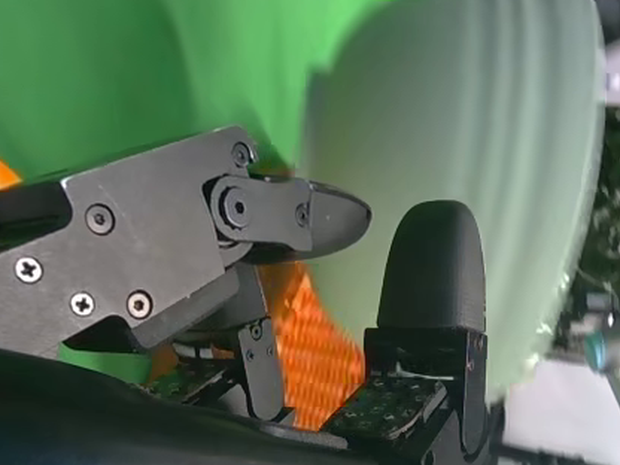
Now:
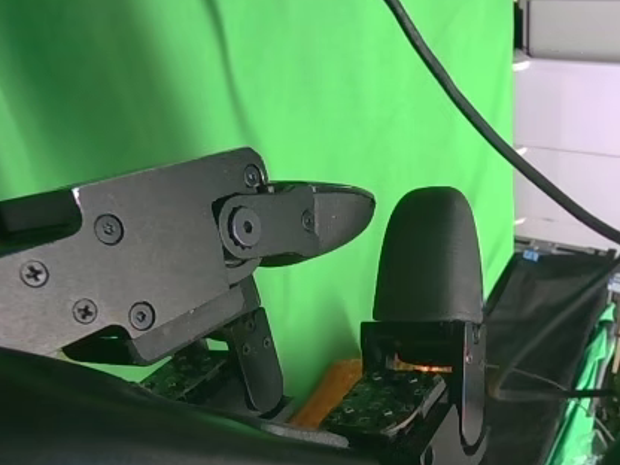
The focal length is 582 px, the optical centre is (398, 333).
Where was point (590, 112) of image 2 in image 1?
out of view
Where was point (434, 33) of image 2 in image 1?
out of view
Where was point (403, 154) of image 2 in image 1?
out of view
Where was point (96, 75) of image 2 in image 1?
out of view
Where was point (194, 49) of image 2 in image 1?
out of view
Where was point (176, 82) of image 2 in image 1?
out of view
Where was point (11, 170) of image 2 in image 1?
out of view
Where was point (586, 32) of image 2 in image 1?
out of view
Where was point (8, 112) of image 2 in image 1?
out of view
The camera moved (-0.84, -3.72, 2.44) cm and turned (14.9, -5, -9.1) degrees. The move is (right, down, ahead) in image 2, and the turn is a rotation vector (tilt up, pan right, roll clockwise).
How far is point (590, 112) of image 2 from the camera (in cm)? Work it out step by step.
Match in image 1: out of view, so can't triangulate
Depth by eye ~ 222.1 cm
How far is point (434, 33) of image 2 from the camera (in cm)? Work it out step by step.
Match in image 1: out of view, so can't triangulate
Depth by eye ~ 47.3 cm
